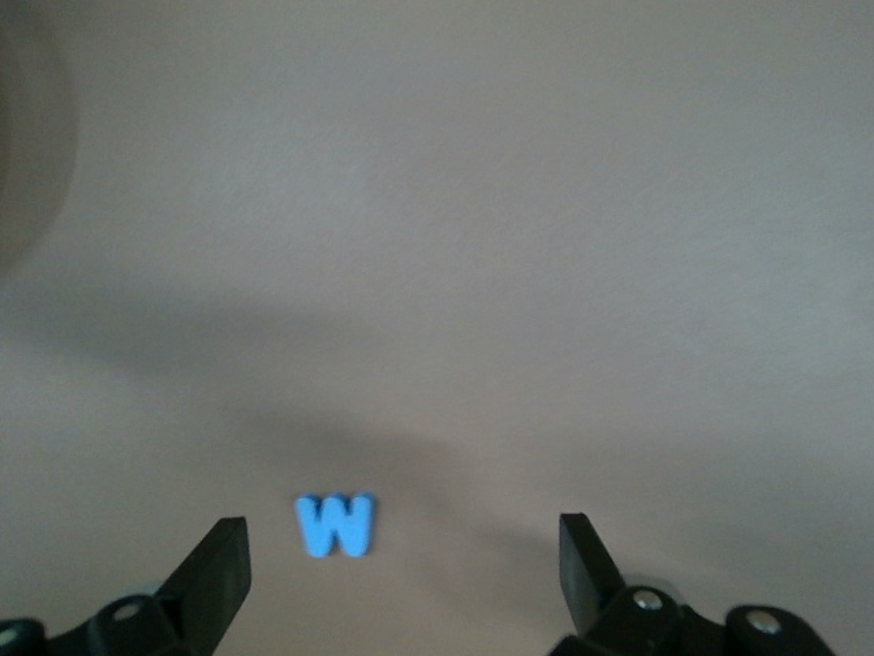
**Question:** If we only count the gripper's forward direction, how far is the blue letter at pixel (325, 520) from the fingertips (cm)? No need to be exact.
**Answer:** 10

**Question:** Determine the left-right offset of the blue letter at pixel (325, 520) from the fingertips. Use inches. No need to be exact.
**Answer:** left 2

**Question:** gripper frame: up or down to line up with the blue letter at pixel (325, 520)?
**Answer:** down

